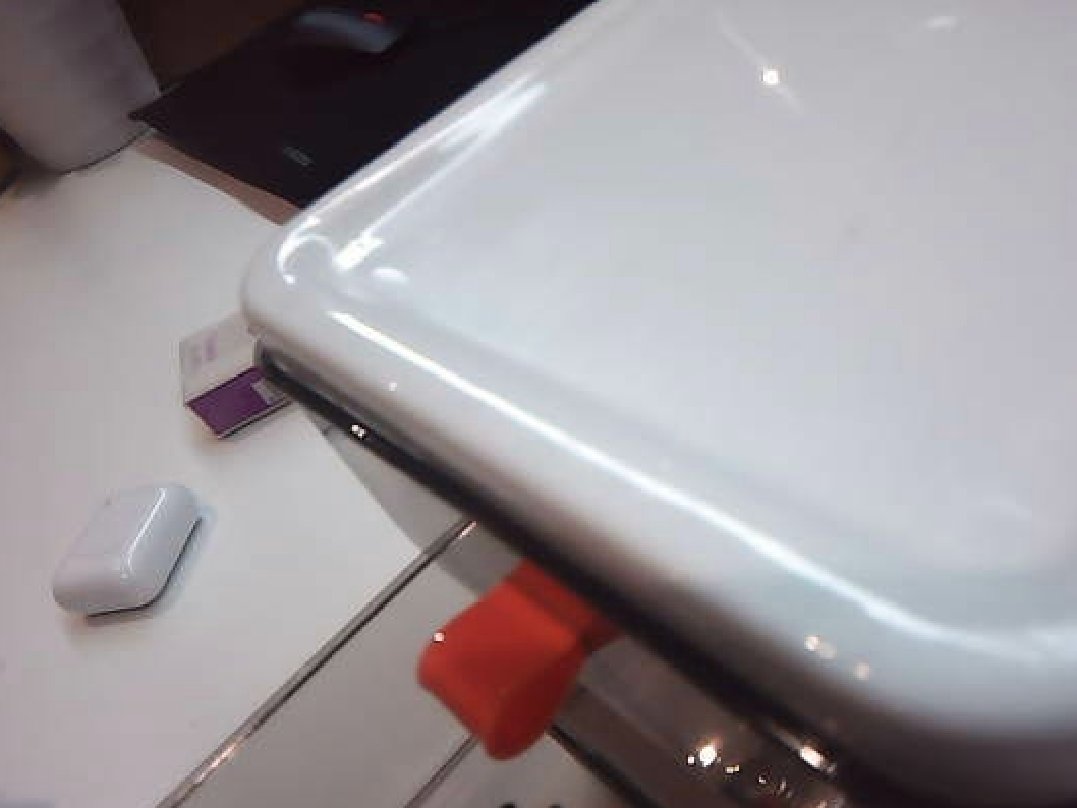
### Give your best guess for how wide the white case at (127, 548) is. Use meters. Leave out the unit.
0.057

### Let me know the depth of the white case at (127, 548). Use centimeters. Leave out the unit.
34.2

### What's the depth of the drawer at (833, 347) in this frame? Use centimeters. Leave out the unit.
8.2

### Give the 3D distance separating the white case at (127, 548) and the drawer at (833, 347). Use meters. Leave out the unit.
0.330

